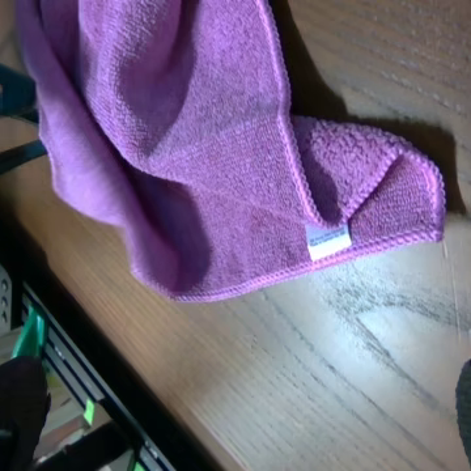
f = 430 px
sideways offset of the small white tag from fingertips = right: 3 centimetres
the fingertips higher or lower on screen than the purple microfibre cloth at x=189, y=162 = lower
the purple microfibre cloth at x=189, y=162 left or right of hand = left
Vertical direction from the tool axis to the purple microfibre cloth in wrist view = up
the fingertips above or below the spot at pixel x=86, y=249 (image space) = below
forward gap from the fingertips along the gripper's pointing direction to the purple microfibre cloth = 11 centimetres
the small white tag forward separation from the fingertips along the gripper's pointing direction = 8 centimetres
